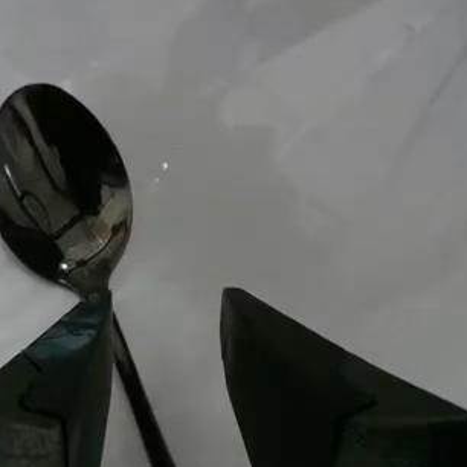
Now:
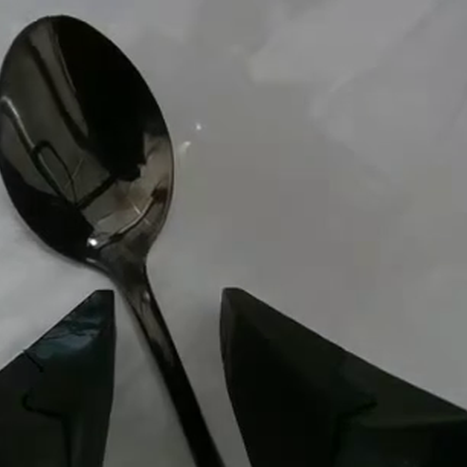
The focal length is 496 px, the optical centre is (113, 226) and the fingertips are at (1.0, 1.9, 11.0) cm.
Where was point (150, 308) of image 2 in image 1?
[112, 322]
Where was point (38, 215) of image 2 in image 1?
[21, 244]
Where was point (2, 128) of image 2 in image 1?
out of view
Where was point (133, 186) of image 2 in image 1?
[97, 221]
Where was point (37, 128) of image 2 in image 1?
[21, 175]
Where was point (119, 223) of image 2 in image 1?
[85, 251]
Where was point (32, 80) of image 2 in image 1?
[17, 137]
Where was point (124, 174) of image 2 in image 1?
[90, 211]
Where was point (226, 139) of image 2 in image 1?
[185, 177]
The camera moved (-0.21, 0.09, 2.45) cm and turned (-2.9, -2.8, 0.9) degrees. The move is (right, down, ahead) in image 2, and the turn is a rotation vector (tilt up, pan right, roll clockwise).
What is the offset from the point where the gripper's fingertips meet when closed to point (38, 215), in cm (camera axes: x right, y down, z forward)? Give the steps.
Same point in image 1: (21, 244)
Lens distortion: small
With the camera's turn undone = (21, 244) rotated by (2.9, 2.8, -0.9) degrees = (46, 220)
Disparity in x = 46 - 38 = 8 px, too small to triangulate
Estimated depth ≈ 10.6 cm
Right of the camera = (x - centre x) × depth / focal length = (38 - 113) × 10.6 / 496 = -1.6 cm
Down from the camera = (y - centre y) × depth / focal length = (215 - 226) × 10.6 / 496 = -0.2 cm
Offset = (right, down, depth) - fingertips = (-1.6, -0.2, 10.6) - (1.0, 1.9, 11.0) = (-2.6, -2.1, -0.4) cm
Between the fingers? no
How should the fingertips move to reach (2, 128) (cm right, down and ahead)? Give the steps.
Same point in image 1: out of view, so can't triangulate
Estimated depth ≈ 10.4 cm
Right of the camera = (x - centre x) × depth / focal length = (2 - 113) × 10.4 / 496 = -2.3 cm
Down from the camera = (y - centre y) × depth / focal length = (128 - 226) × 10.4 / 496 = -2.1 cm
Offset = (right, down, depth) - fingertips = (-2.3, -2.1, 10.4) - (1.0, 1.9, 11.0) = (-3.3, -4.0, -0.6) cm
Between the fingers? no
